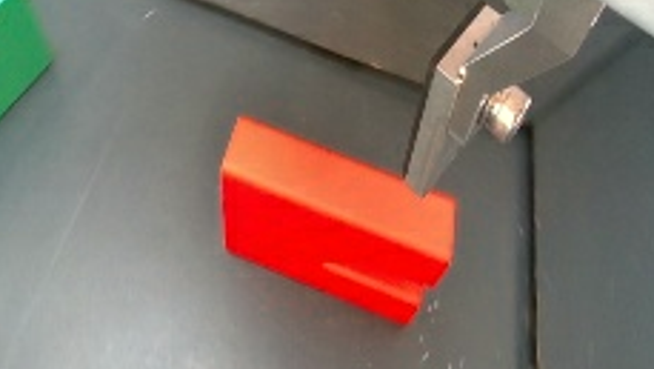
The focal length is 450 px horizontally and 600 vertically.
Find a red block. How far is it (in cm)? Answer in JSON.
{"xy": [349, 230], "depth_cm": 19.0}
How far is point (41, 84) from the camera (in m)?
0.28
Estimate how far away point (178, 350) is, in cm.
21.6
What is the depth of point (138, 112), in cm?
27.4
